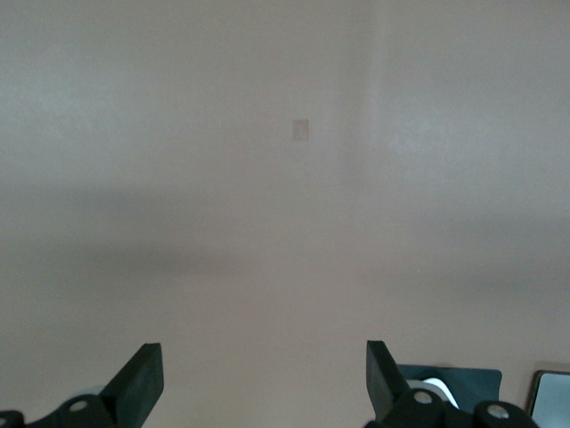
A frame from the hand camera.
In this picture, how far from the camera is the spot at <424, 196>? Answer: about 51.7 cm
In this picture, how far from the camera is the spot at <310, 296>? Answer: about 53.3 cm
In this picture, how far from the camera is the spot at <225, 145>? Answer: about 49.2 cm
In this picture, how far from the camera is the spot at <191, 297>? Answer: about 52.4 cm
In this picture, how far from the camera is the spot at <132, 258>? Answer: about 51.0 cm
In this picture, how far from the camera is the spot at <545, 392>? Answer: about 57.1 cm
